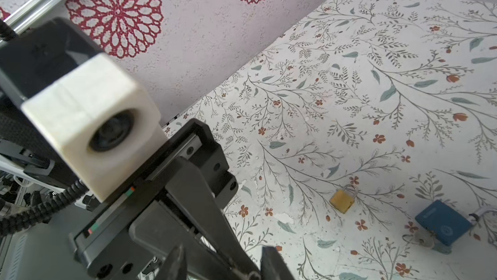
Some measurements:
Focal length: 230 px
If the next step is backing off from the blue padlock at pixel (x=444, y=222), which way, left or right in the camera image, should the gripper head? left
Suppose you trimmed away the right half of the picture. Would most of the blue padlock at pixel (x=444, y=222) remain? no
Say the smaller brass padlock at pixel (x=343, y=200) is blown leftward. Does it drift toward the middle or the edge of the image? the middle
